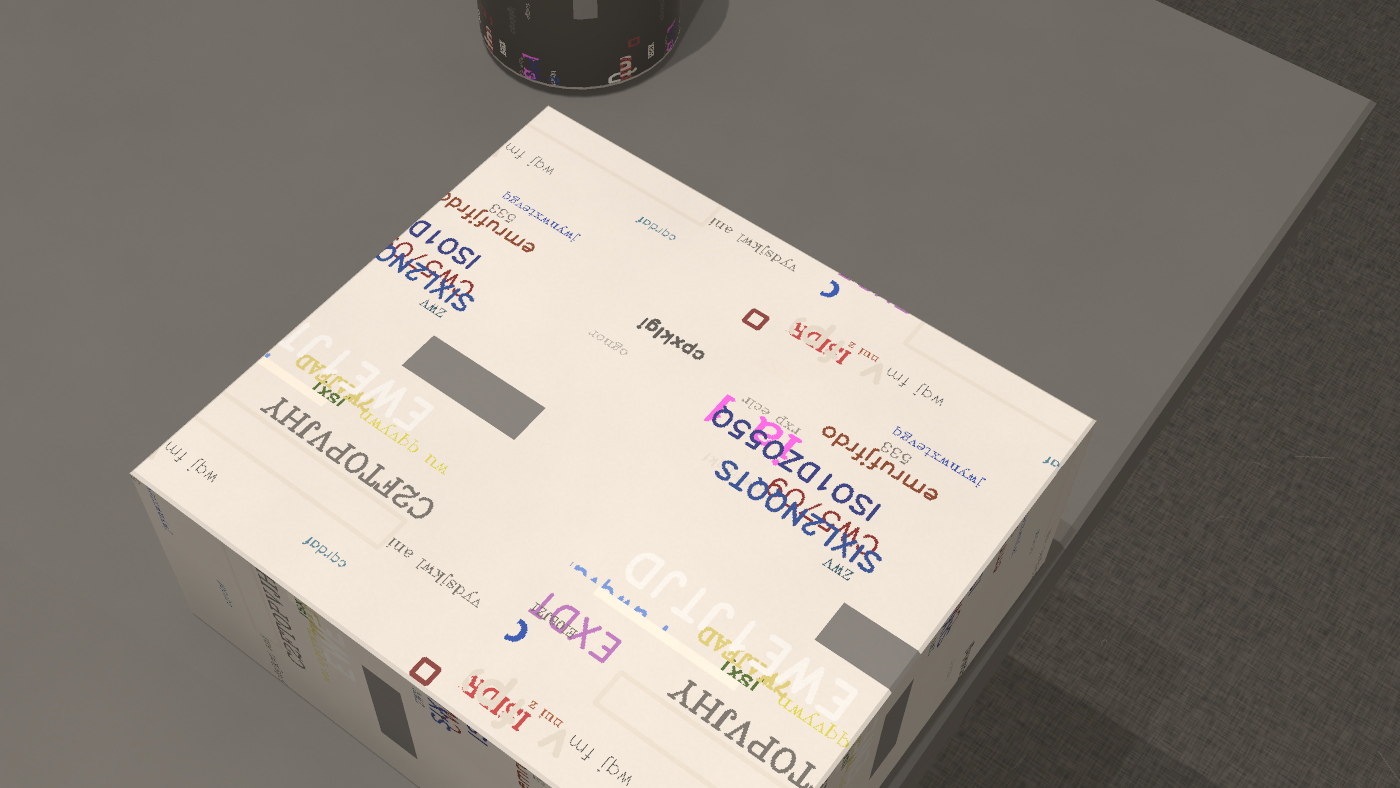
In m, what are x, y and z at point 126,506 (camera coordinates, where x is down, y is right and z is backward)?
(0.030, -0.152, -0.458)

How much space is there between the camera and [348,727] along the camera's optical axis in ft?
1.371

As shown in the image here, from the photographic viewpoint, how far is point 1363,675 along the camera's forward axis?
1.304m

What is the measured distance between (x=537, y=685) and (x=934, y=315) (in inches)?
7.68

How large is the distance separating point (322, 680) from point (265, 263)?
0.153 m

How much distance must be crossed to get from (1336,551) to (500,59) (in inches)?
40.15

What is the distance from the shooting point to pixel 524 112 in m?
0.546

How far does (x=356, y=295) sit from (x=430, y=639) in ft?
0.314

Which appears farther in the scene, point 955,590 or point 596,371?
point 596,371

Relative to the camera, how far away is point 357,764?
418 millimetres

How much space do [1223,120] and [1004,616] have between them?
0.656 ft

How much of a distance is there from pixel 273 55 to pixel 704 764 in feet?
1.021

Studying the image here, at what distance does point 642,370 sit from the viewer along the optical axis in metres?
0.406

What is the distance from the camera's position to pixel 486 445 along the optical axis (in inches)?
15.45

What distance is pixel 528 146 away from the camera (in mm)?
447

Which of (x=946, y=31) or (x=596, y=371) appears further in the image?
(x=946, y=31)

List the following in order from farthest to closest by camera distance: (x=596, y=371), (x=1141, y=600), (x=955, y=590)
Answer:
1. (x=1141, y=600)
2. (x=596, y=371)
3. (x=955, y=590)

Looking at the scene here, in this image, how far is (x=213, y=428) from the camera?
0.393 m

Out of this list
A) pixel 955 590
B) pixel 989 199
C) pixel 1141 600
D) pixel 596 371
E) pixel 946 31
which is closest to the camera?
pixel 955 590

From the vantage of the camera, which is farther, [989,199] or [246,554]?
[989,199]

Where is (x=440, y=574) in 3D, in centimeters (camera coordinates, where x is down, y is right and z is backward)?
(3.9, -5.6, -37.3)

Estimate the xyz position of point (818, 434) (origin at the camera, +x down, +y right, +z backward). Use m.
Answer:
(0.009, 0.027, -0.396)

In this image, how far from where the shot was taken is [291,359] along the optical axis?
405 millimetres
